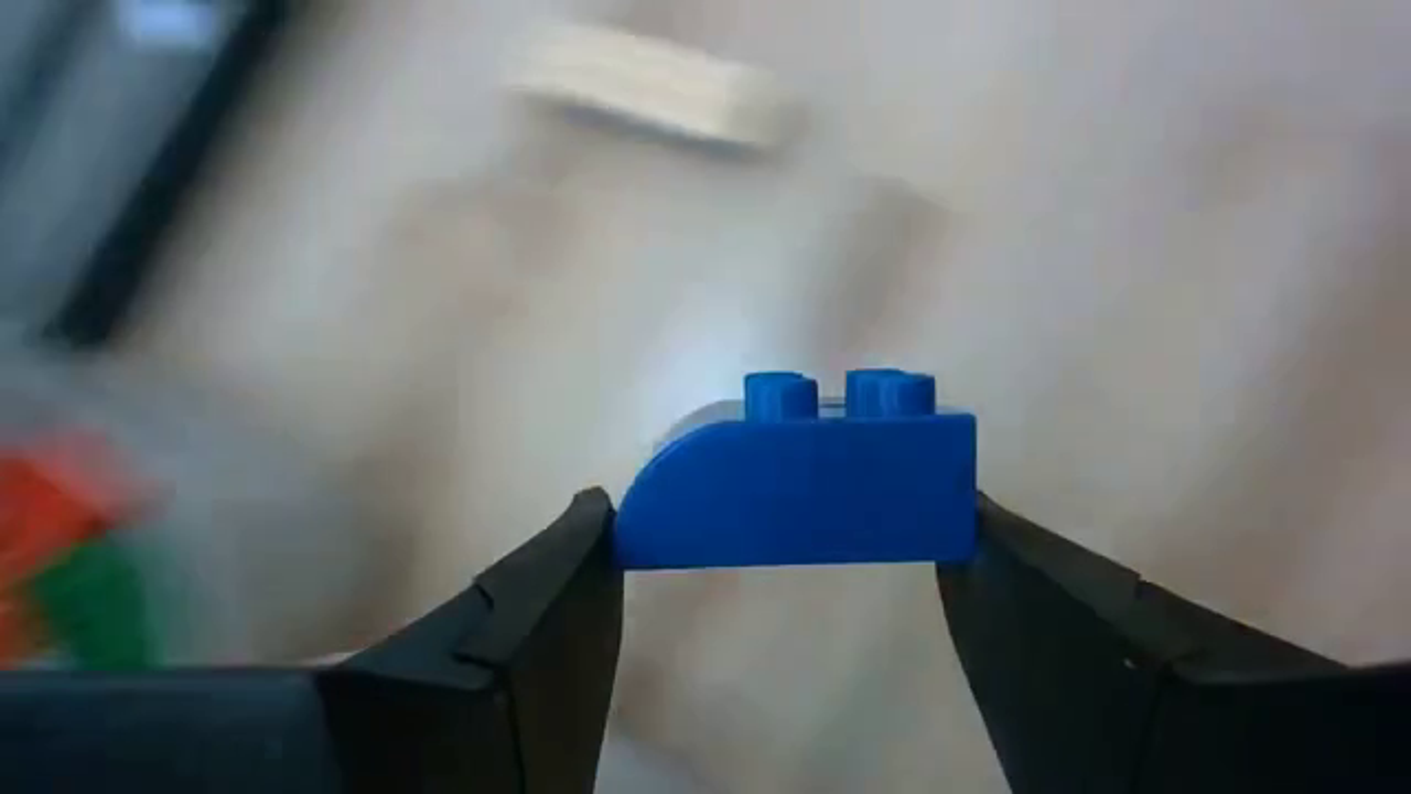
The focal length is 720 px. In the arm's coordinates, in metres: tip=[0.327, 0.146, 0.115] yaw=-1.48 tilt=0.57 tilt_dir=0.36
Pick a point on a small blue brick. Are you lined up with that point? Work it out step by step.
Small blue brick: pixel (781, 486)
Where the gripper would land: (778, 527)
Error right in the image ≈ 0.002 m
Error up in the image ≈ 0.004 m
Image right, in the arm's axes = (cos(yaw), sin(yaw)) = (cos(-1.48), sin(-1.48)) = (0.091, -0.996)
Image up, in the arm's axes = (-sin(yaw), cos(yaw)) = (0.996, 0.091)
Move = error right × image right + error up × image up = 0.002 × (0.091, -0.996) + 0.004 × (0.996, 0.091) = (0.004, -0.002) m
Goal = tip + move = (0.327, 0.146) + (0.004, -0.002) = (0.331, 0.144) m
Distance to move = √(0.004² + (-0.002)²) = 0.004 m
Lined up (within 0.02 m)? 0.004 < 0.02, so yes
